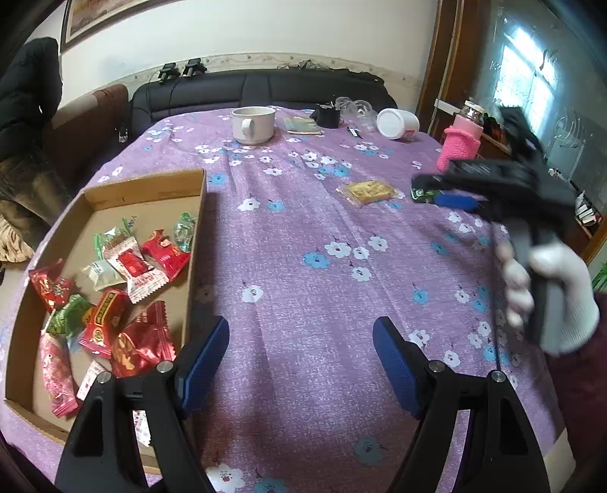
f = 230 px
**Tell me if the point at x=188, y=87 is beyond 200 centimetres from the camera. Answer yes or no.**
No

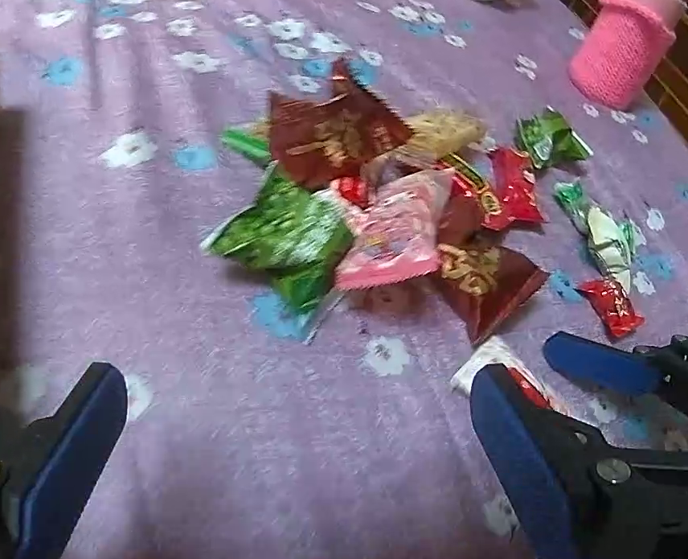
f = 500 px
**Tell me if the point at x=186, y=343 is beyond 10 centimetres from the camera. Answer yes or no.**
Yes

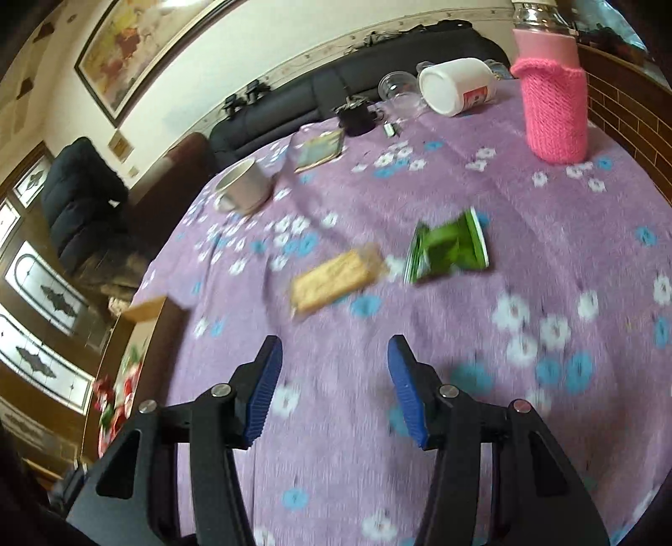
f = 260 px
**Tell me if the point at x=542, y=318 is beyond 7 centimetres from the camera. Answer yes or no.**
Yes

